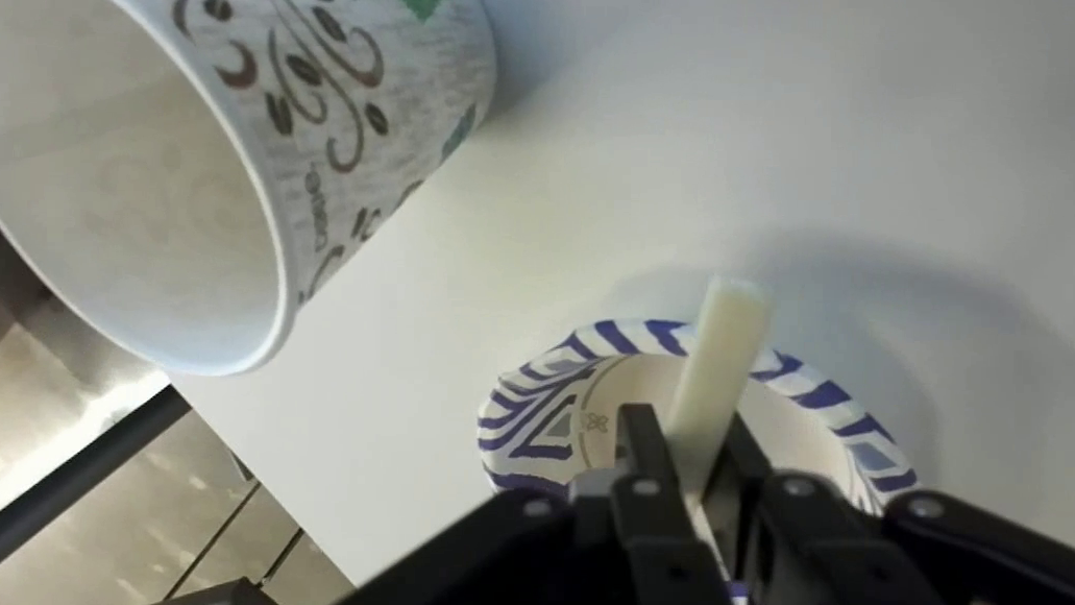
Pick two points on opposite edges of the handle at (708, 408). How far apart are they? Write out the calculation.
True span ~ 1.2 cm
Edges: (672, 400), (734, 415)
Span in pixels = sqrt((734 - 672)**2 + (415 - 400)**2) = 64 px
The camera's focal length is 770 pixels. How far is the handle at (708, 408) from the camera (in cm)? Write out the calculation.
Depth = focal length * true span / span in pixels = 770 * 1.2 / 64 = 14.4 cm
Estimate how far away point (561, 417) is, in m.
0.288
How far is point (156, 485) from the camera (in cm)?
235.6
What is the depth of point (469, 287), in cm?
28.2
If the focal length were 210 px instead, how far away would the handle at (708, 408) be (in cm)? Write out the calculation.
Depth = focal length * true span / span in pixels = 210 * 1.2 / 64 = 3.9 cm
